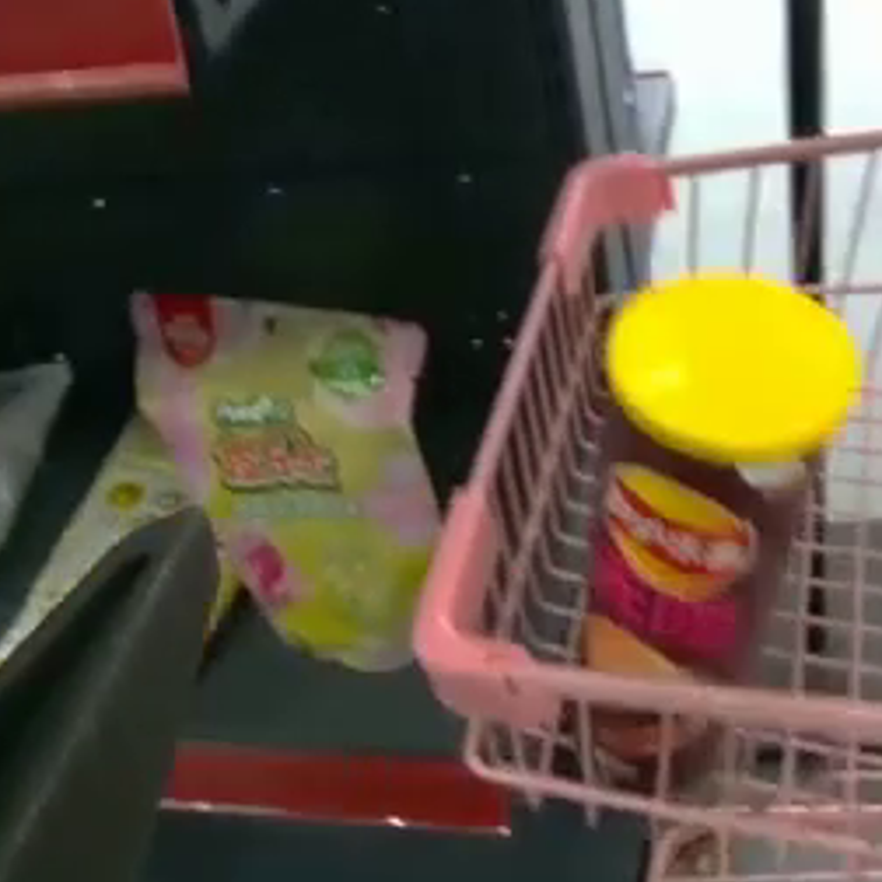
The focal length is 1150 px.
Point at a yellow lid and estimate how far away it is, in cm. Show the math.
Location: (733, 365)
Edges: (610, 369), (859, 369)
Size in pixels = 859 - 610 = 249 px
Physical size ≈ 6.6 cm
Depth = focal length × physical size / size in pixels = 1150 × 6.6 / 249 = 30.5 cm
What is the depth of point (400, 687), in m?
0.64
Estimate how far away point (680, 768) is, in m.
0.43
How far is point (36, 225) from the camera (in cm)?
74.1
